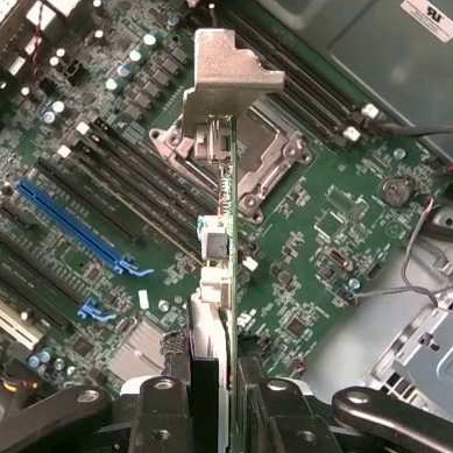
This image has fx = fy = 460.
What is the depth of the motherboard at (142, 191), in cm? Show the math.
True size: about 28.6 cm
Edge pixels: (13, 95), (329, 331)
Size in pixels = sqrt((329 - 13)^2 + (331 - 95)^2) = 394 px
Distance from the camera = focal length * true size / size in pixels = 460 * 28.6 / 394 = 33.4 cm
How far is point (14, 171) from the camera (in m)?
0.329
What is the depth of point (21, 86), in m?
0.324
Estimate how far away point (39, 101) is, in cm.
32.7
